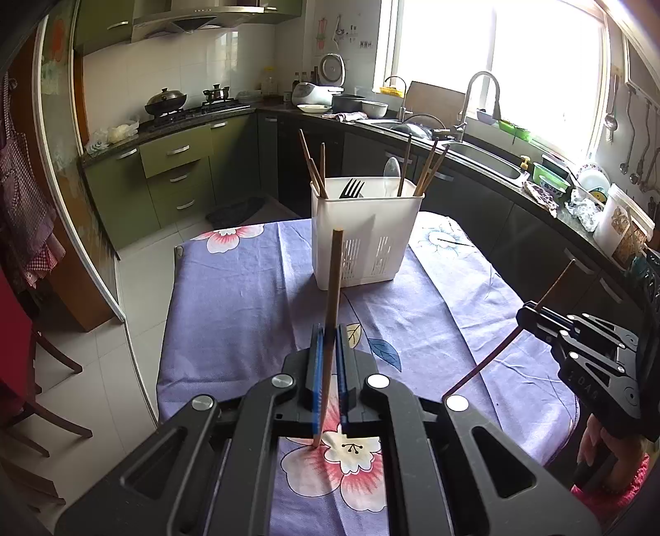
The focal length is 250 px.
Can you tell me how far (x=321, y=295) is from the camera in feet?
1.263

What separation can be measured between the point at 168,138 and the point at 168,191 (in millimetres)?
402

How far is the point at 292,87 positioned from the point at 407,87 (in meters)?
1.017

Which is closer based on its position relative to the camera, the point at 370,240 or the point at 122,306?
the point at 370,240

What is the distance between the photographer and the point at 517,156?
0.937 m

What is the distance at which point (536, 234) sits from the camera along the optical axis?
2.063 feet

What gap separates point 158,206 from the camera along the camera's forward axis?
144.5 centimetres

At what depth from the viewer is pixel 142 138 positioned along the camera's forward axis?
107.6 centimetres

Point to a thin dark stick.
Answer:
(496,350)

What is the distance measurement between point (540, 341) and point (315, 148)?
132.8cm

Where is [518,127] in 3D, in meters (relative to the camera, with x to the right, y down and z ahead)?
(0.977, -0.732, 0.867)

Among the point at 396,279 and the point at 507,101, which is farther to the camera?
the point at 507,101

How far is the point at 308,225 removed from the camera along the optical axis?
52.0cm

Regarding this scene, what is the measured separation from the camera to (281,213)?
1865mm

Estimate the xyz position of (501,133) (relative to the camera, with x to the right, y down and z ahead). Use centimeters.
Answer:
(91.0, -71.4, 95.0)

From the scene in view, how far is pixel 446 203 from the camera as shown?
0.868 metres

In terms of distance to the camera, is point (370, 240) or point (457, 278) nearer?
point (370, 240)

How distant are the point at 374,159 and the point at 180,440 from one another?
45.26 inches
